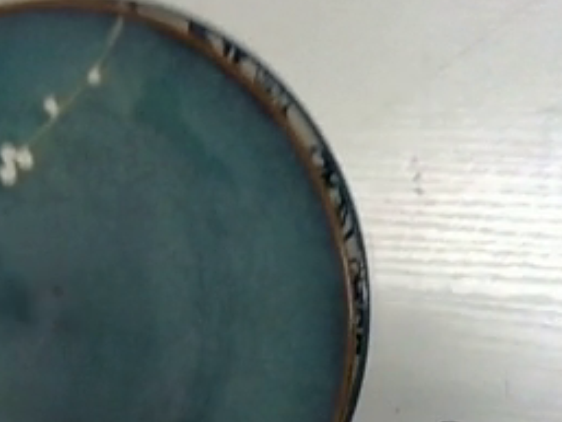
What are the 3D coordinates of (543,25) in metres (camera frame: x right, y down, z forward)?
(0.086, -0.061, 0.306)

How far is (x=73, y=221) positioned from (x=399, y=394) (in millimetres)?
127

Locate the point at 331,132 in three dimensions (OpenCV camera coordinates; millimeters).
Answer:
(17, -27, 312)

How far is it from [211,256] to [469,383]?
0.10 m

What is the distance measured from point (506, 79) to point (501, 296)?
0.07 meters

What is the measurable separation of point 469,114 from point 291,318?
10.0 centimetres

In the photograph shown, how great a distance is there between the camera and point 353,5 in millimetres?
316

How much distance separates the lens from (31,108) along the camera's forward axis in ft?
0.94

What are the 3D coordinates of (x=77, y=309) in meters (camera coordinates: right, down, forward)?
(-0.069, 0.033, 0.287)

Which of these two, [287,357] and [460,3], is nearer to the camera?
[287,357]

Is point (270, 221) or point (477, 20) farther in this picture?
point (477, 20)

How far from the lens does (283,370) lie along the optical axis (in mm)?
259

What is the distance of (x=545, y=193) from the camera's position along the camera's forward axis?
0.30m

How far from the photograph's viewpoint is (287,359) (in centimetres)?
25.9

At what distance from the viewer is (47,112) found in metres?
0.29

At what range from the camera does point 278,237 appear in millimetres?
262

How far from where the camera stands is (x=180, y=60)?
27.0 centimetres

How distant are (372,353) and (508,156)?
0.08 meters

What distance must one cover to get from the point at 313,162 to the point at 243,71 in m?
0.04

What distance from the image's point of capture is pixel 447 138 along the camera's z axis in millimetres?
307
